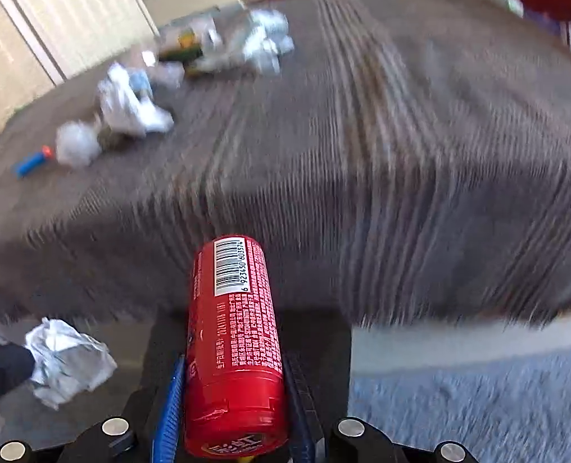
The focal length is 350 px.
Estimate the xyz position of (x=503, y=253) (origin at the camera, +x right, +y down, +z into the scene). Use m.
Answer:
(0.149, 0.009, 0.201)

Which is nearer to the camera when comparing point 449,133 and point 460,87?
point 449,133

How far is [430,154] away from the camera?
0.546ft

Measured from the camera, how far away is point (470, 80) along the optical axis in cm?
21.1

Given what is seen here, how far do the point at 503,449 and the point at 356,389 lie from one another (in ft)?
0.82

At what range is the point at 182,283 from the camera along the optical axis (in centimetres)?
25.3

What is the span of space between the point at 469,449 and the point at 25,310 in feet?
2.00

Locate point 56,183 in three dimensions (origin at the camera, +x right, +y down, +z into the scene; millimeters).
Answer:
(-194, -48, 251)

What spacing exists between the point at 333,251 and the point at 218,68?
19.8 cm

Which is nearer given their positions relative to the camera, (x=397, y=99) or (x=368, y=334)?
(x=397, y=99)

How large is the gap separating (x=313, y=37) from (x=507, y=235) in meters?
0.26

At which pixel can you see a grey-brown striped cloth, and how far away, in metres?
(398, 161), 0.168 metres

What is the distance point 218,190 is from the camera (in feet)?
0.61

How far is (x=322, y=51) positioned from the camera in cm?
28.9

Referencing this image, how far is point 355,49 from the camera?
0.28m

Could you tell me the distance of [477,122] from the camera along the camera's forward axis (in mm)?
177

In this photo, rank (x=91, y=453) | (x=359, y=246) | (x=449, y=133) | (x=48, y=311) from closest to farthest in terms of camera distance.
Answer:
1. (x=91, y=453)
2. (x=449, y=133)
3. (x=359, y=246)
4. (x=48, y=311)

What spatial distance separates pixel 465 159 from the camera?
161 mm
